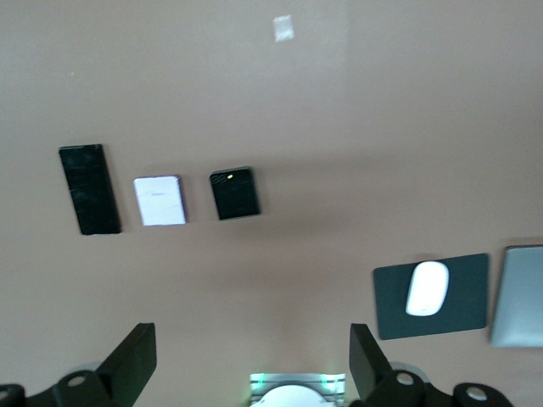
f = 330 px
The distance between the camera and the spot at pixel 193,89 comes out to 50 centimeters.
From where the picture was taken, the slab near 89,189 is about 55 centimeters away.
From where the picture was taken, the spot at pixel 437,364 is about 65 centimeters away.
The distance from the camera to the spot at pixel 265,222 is 57 centimeters.
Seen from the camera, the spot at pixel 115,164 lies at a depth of 54 centimeters.
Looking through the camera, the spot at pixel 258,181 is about 54 centimeters away.
